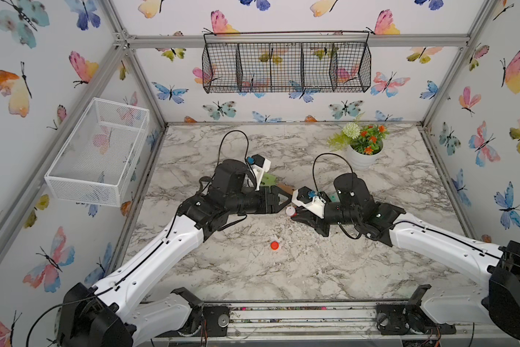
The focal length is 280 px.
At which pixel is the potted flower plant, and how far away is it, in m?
(362, 143), 0.997 m
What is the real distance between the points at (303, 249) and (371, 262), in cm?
21.0
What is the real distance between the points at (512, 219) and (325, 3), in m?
0.860
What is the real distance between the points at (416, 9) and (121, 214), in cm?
121.1
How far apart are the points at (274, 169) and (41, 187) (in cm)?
69.0
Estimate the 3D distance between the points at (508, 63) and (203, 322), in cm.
113.7
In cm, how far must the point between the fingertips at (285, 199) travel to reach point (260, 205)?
10.3
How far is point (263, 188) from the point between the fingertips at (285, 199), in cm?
11.1
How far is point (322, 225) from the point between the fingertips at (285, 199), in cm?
11.9
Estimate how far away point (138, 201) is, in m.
1.047
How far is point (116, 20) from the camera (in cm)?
88.9
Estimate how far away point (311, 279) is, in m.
0.826
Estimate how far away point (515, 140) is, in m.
0.789
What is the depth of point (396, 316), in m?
0.753
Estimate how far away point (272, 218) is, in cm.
95.2
